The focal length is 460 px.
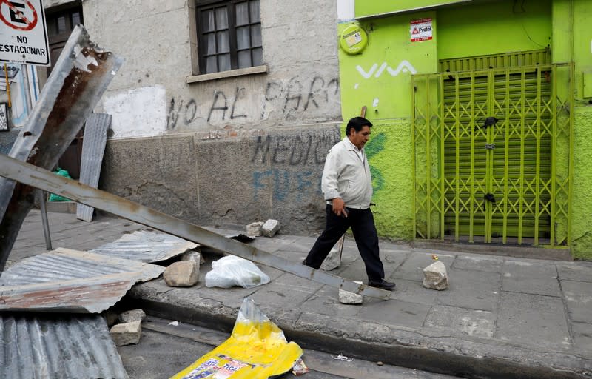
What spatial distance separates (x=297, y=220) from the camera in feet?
21.8

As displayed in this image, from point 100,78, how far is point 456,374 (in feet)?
9.28

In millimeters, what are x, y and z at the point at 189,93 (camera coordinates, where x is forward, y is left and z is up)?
(7301, 1691, 1526)

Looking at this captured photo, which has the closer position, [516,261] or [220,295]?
[220,295]

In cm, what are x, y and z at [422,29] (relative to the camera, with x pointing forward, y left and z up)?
(562, -156, 196)

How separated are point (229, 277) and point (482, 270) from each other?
2628mm

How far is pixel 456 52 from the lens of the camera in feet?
18.7

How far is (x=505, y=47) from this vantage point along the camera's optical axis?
17.9 ft

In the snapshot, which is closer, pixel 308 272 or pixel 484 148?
pixel 308 272

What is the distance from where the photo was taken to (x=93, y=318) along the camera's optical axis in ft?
12.3

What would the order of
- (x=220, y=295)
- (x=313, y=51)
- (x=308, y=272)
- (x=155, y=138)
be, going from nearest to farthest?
(x=308, y=272) → (x=220, y=295) → (x=313, y=51) → (x=155, y=138)

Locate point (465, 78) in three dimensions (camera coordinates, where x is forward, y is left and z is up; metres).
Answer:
(5.52, -2.04, 1.34)

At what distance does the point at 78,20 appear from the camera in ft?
28.7

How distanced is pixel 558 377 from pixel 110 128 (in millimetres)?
7558

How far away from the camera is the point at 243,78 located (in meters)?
6.88

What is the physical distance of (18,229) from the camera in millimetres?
1916

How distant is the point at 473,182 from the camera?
5.50 m

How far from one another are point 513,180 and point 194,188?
4657 mm

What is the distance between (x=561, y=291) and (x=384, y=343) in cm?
196

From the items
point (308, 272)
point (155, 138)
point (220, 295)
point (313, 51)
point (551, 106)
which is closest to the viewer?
point (308, 272)

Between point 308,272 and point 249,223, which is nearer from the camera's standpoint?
point 308,272

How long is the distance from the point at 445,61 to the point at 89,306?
483 centimetres

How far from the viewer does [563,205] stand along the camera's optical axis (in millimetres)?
5156
